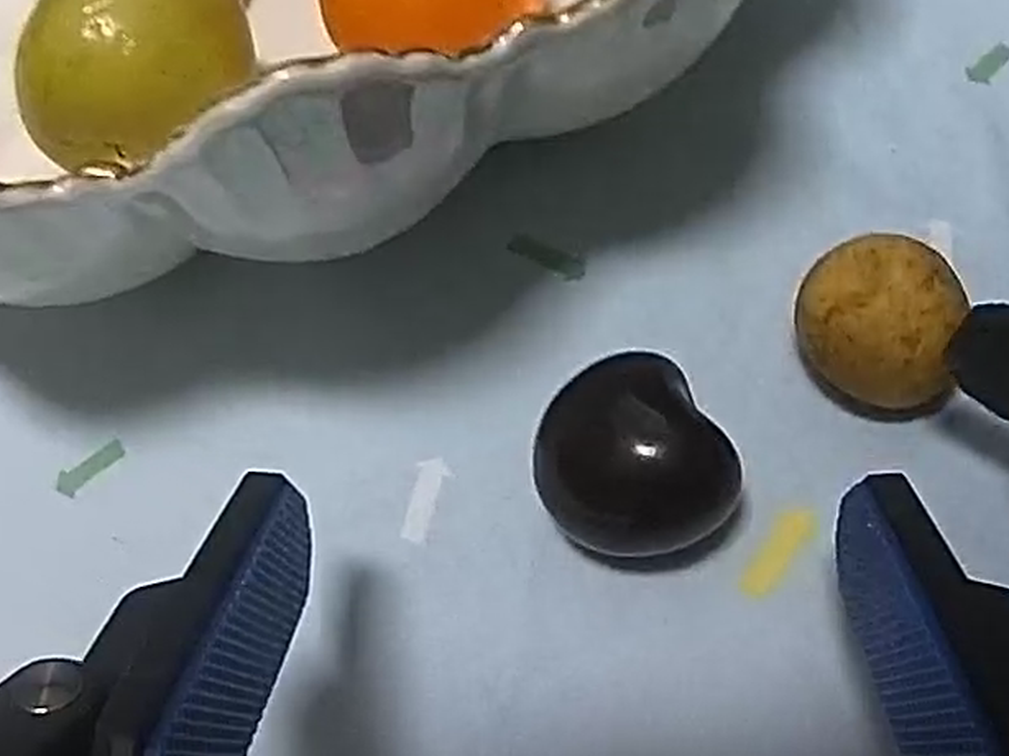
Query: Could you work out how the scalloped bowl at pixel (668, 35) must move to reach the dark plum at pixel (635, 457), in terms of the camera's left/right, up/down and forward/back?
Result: left by 0.2 inches / down by 2.3 inches / back by 0.6 inches
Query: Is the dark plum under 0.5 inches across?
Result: no
